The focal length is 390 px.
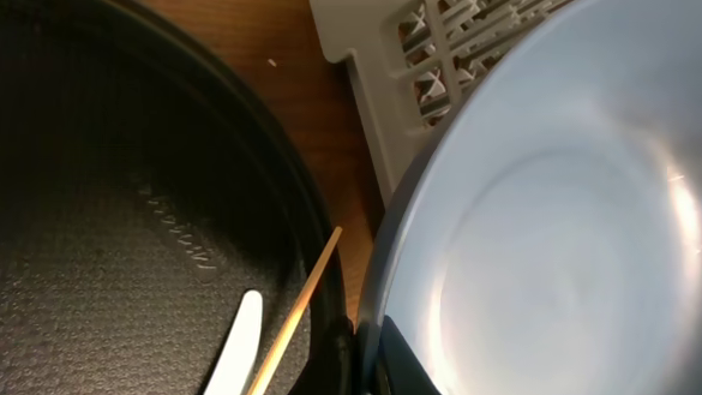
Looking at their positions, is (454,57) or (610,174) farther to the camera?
(454,57)

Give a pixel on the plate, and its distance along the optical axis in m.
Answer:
[564,222], 0.138 m

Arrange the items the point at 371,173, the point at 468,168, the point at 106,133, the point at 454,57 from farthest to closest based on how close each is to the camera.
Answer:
the point at 371,173 > the point at 454,57 > the point at 106,133 > the point at 468,168

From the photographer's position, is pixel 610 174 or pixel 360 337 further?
pixel 610 174

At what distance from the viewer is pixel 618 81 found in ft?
0.410

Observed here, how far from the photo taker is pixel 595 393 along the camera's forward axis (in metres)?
0.149

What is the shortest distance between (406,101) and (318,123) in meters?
0.069

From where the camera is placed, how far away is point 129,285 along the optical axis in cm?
19.8

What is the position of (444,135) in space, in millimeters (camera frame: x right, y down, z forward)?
(20, -13, 83)

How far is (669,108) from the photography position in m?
0.136

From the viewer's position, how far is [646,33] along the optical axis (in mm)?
111

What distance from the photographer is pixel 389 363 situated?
0.223ft

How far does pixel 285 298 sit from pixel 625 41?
212 millimetres

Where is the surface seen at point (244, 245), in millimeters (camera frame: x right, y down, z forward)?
(-64, 29, 235)

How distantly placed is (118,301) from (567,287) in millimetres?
203

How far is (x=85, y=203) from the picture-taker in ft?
0.634

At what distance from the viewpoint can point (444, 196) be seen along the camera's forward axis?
11.6cm

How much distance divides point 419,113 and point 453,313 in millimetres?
157
